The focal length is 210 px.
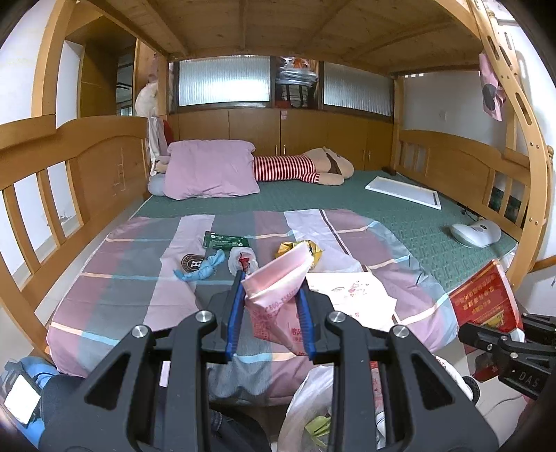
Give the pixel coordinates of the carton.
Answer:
[487, 296]

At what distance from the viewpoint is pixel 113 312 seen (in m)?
0.352

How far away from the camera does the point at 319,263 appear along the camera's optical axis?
55.0 cm

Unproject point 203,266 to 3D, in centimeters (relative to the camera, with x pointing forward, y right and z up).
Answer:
(49.8, -16.1, -10.3)

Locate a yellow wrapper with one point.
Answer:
(288, 248)

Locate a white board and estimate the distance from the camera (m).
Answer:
(403, 191), 1.163 m

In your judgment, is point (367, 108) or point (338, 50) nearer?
point (338, 50)

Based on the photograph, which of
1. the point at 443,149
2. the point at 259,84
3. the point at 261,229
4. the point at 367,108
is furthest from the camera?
the point at 367,108

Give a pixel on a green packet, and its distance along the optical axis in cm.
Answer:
(224, 240), 59.6 cm

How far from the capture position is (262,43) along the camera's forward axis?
1060mm

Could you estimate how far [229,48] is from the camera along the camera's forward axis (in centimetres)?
110.2

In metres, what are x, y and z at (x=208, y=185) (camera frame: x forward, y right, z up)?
(1.001, -0.298, 0.185)

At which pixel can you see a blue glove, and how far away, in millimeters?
(202, 269), 489 millimeters

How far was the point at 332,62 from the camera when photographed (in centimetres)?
125.5

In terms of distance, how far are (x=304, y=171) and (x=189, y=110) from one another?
3.243 ft

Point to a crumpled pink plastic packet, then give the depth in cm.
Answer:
[278, 278], 9.8 cm

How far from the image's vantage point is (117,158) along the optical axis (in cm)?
74.0

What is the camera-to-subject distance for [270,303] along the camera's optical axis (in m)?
0.098

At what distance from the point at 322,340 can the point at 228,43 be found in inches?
61.96

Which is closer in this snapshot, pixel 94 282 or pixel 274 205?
pixel 94 282

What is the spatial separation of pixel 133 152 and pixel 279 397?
3.771ft

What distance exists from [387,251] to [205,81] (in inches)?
63.89

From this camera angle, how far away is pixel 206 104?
4.571ft
